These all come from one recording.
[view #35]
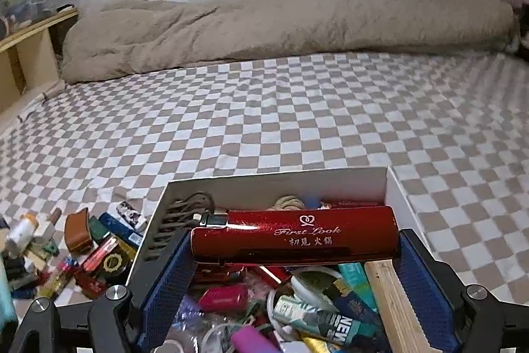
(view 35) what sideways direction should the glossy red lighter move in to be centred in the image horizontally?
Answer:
left
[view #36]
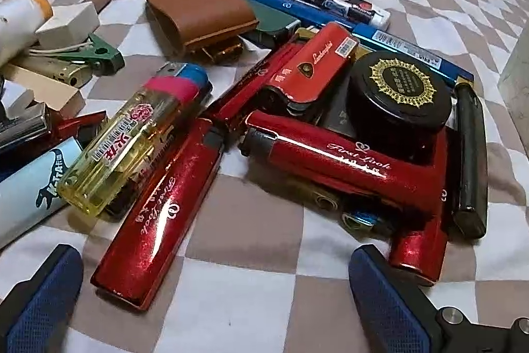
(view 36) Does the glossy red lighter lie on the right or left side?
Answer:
left
